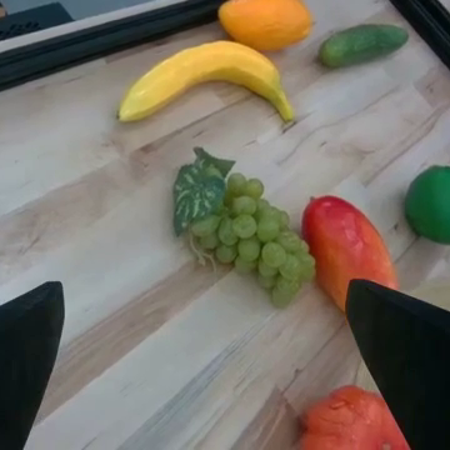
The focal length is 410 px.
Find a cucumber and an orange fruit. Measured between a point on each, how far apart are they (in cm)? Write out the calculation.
Cucumber: at (363, 43), depth ~ 48.7 cm
Orange fruit: at (266, 24), depth ~ 42.1 cm
Difference across the image ~ 13.4 cm
Depth difference = 48.7 - 42.1 = 6.6 cm
Straight-line distance = sqrt(difference across the image**2 + depth difference**2) = sqrt(13.4**2 + 6.6**2) = 14.9 cm
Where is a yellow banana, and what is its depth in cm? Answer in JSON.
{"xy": [219, 61], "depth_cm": 38.6}
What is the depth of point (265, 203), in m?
0.329
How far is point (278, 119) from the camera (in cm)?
43.1
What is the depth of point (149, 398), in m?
0.280
